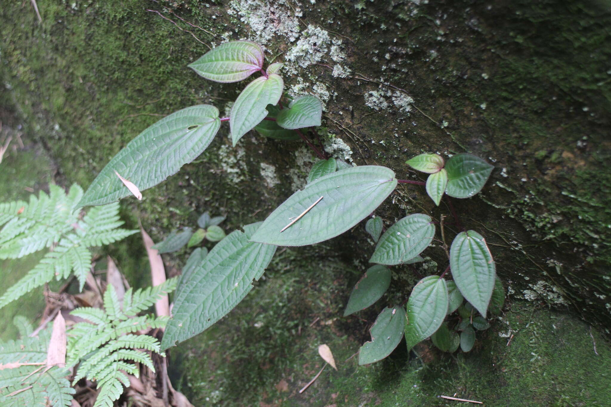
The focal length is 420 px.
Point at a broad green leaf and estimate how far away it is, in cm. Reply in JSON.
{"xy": [328, 209], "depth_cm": 33.2}
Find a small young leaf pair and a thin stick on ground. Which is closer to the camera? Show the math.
Small young leaf pair: at (452, 174), depth ≈ 32.7 cm
Thin stick on ground: at (461, 399), depth ≈ 36.6 cm
Compare the depths: 32.7 < 36.6
Closer to the camera: small young leaf pair
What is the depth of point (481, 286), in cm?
30.8
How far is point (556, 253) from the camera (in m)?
0.328
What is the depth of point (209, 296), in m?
0.381
